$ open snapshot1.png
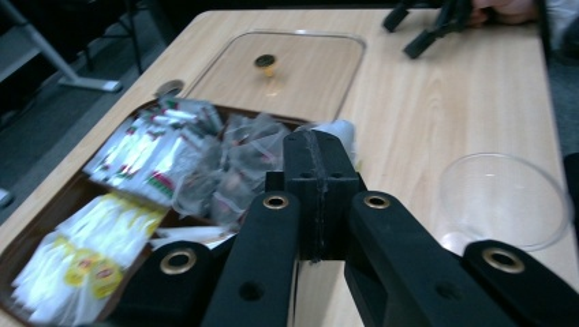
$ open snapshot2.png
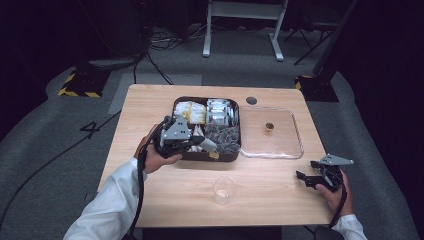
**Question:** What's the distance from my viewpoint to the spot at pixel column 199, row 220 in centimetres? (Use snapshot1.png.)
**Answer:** 26.1 cm.

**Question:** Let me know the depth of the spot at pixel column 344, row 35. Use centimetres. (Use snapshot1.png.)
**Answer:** 48.8 cm.

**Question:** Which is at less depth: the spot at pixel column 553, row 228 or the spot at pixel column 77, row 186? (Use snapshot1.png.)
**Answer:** The spot at pixel column 553, row 228.

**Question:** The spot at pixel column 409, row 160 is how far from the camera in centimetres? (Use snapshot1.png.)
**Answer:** 32.1 cm.

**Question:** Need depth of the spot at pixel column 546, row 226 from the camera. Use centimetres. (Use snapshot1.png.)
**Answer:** 25.5 cm.

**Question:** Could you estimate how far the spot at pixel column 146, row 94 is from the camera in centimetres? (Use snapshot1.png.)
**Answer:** 49.5 cm.

